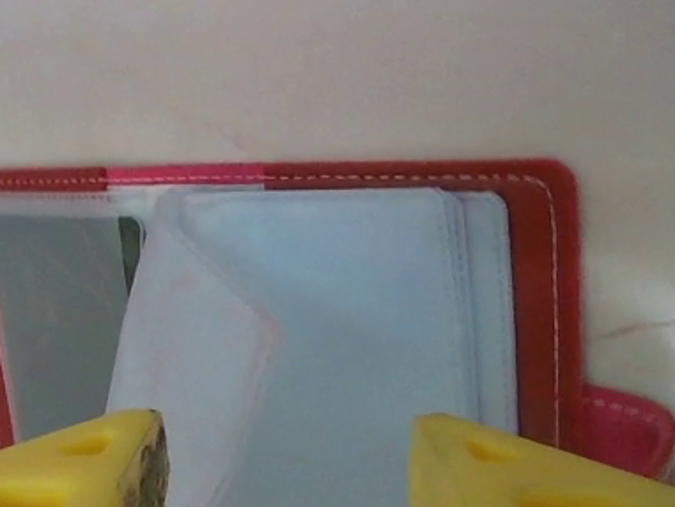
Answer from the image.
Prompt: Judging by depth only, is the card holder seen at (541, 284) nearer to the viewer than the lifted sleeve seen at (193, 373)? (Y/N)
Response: Y

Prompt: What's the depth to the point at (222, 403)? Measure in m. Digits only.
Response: 0.166

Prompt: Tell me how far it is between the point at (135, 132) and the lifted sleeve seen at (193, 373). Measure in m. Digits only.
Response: 0.059

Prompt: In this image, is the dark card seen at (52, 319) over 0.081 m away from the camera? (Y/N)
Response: Y

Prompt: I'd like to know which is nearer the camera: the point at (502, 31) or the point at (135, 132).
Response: point at (502, 31)

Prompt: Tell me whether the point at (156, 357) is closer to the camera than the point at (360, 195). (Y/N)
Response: N

